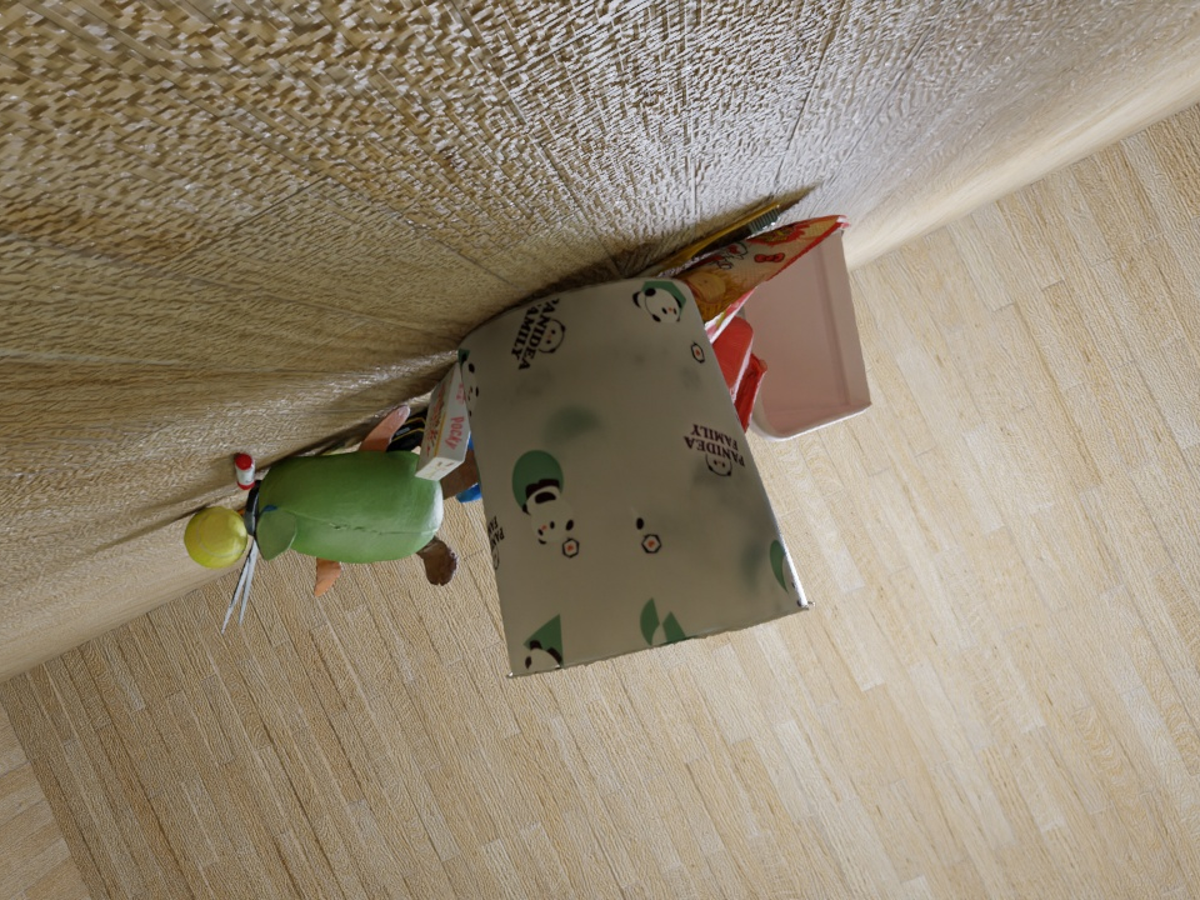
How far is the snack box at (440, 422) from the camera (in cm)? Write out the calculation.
Opposite edges: (460, 363), (436, 481)
Physical size parallel to the image plane ≈ 10.8 cm
Size in the image = √((460 - 436)² + (481 - 363)²) = 120 px
Focal length ≈ 1150 px
Depth = focal length · physical size / size in the image = 1150 · 10.8 / 120 = 103.5 cm
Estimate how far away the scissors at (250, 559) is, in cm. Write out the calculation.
Opposite edges: (255, 481), (226, 629)
Physical size parallel to the image plane ≈ 15.5 cm
Size in the image = √((255 - 226)² + (629 - 481)²) = 151 px
Depth = focal length · physical size / size in the image = 1150 · 15.5 / 151 = 118.0 cm
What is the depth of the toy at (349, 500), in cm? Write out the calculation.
Opposite edges: (250, 490), (470, 488)
Physical size parallel to the image plane ≈ 21.6 cm
Size in the image = √((470 - 250)² + (490 - 488)²) = 220 px
Depth = focal length · physical size / size in the image = 1150 · 21.6 / 220 = 112.9 cm
